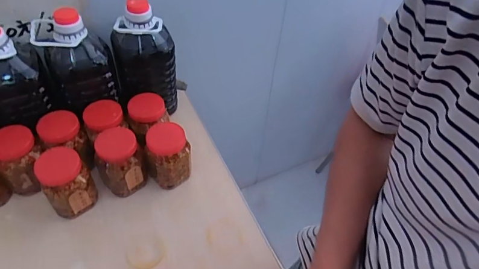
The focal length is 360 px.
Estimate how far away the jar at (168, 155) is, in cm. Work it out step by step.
Opposite edges: (168, 121), (168, 189)
Actual span: about 13.1 cm
Span in pixels = 189 - 121 = 68 px
Distance from the camera = focal length * actual span / span in pixels = 360 * 13.1 / 68 = 69.4 cm
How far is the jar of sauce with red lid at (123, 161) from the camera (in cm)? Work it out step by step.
Opposite edges: (107, 129), (133, 193)
Actual span: about 12.9 cm
Span in pixels = sqrt((133 - 107)^2 + (193 - 129)^2) = 69 px
Distance from the camera = focal length * actual span / span in pixels = 360 * 12.9 / 69 = 67.3 cm
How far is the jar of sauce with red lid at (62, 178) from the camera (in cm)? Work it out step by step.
Opposite edges: (45, 150), (84, 212)
Actual span: about 12.9 cm
Span in pixels = sqrt((84 - 45)^2 + (212 - 150)^2) = 73 px
Distance from the camera = focal length * actual span / span in pixels = 360 * 12.9 / 73 = 63.6 cm
